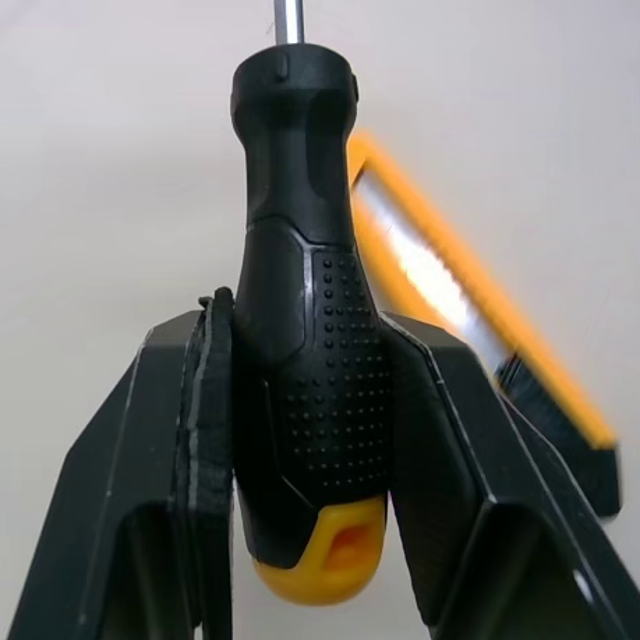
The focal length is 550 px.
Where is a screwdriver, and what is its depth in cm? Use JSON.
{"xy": [313, 382], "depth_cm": 7.5}
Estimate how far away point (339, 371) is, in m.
0.076
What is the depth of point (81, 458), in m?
0.059
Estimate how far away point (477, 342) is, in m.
0.169
